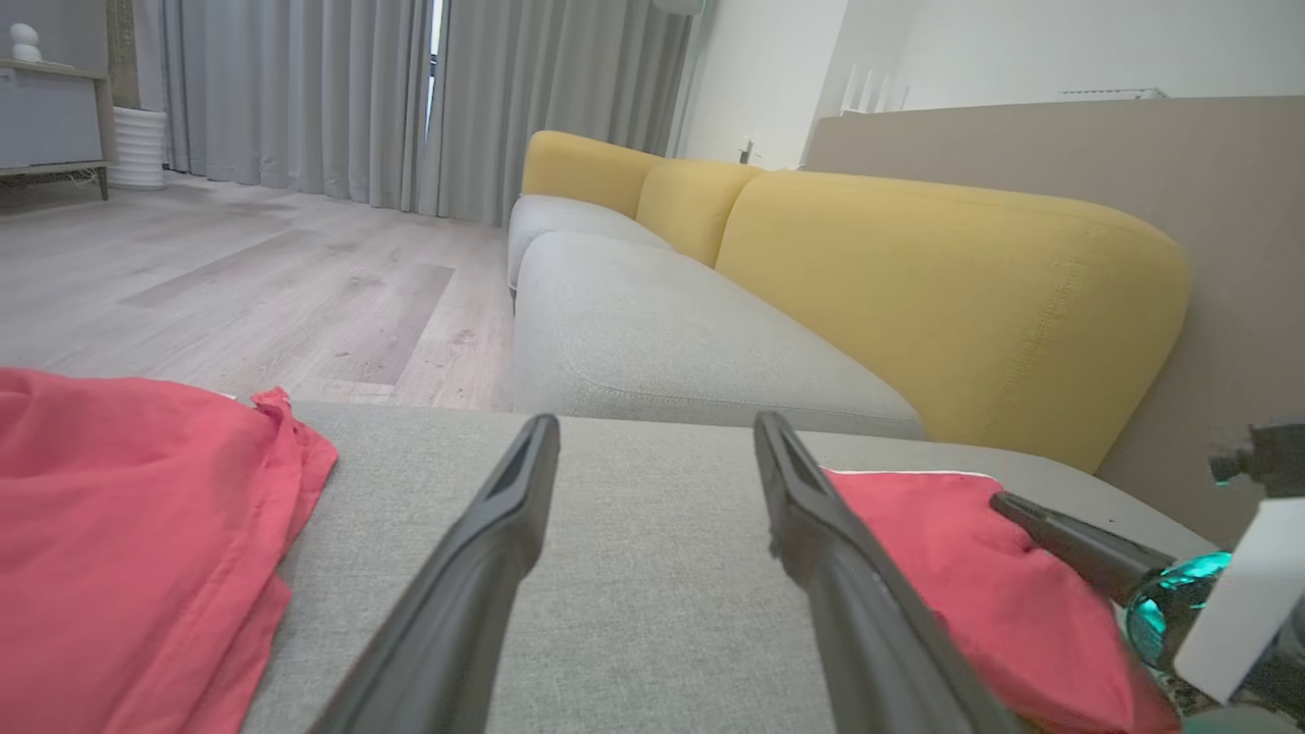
Compute the real length of the yellow padded backrest at column 999, row 297. A rough figure will do. Answer in a sentence. -> The true length of the yellow padded backrest at column 999, row 297, not its pixel size, is 111 cm.
